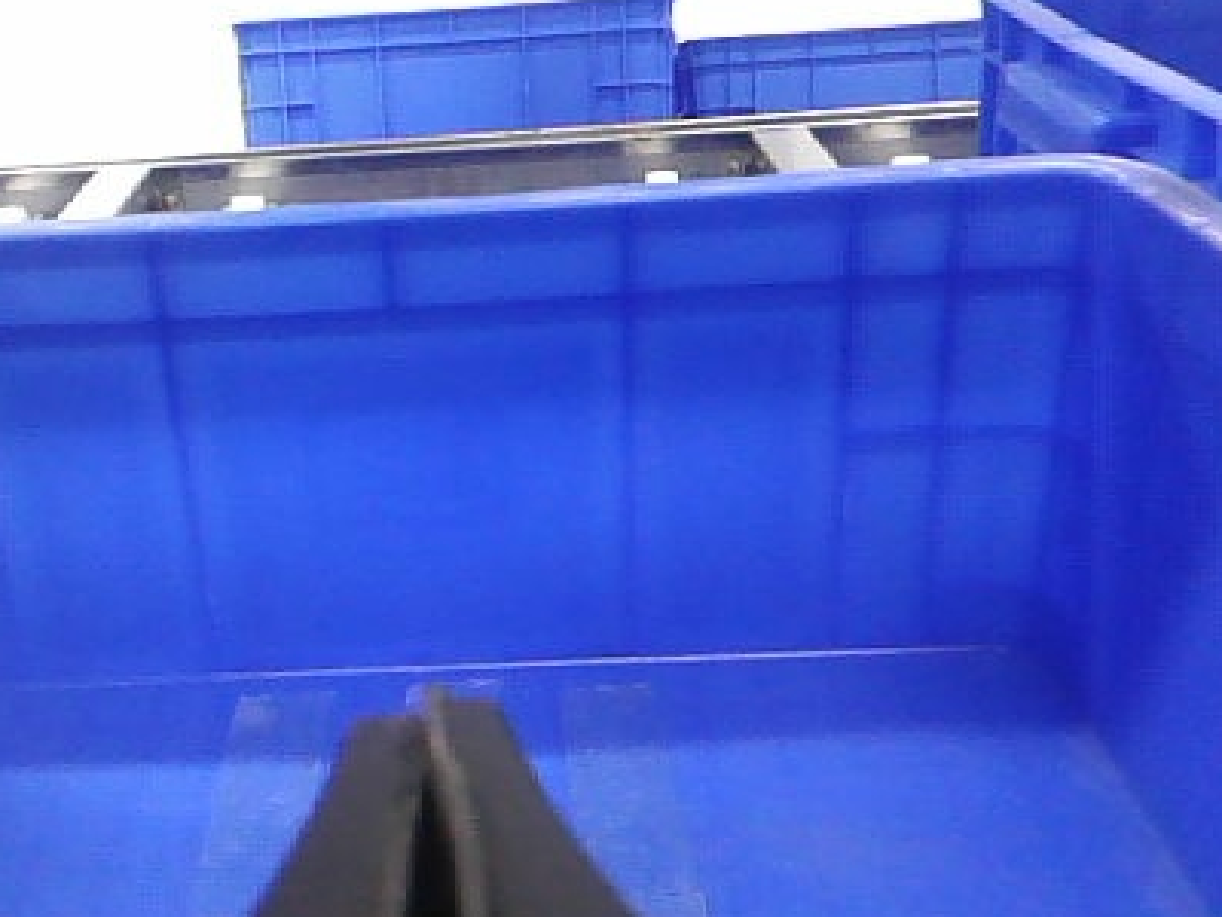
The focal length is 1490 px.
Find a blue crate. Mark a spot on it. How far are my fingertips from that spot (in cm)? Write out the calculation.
Where the fingertips would meet: pixel (426, 820), depth ≈ 11.7 cm
Blue crate: pixel (585, 62), depth ≈ 133.0 cm
Forward = object depth - fingertip depth = 133.0 - 11.7 = 121.3 cm
Right of the fingertips ≈ 14.8 cm
Down from the fingertips ≈ -34.4 cm
Distance = √(forward² + right² + down²) = √(121.3² + 14.8² + (-34.4)²) = 126.9 cm
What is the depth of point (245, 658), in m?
0.48
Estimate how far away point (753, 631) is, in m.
0.47
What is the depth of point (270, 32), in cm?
133.0
